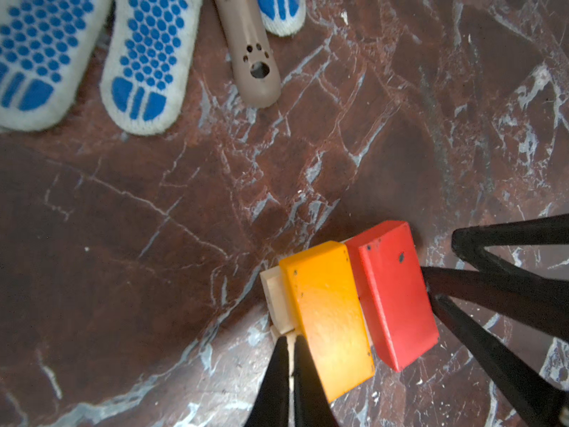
The distance separating the surface at 474,120 and the surface at 53,301 is roughly 25.5 cm.
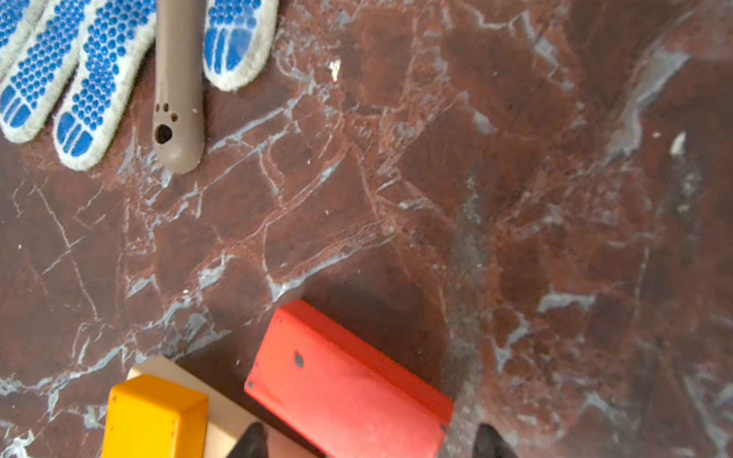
The distance separating the surface at 278,110 and the surface at 523,307 is roughly 10.2 cm.
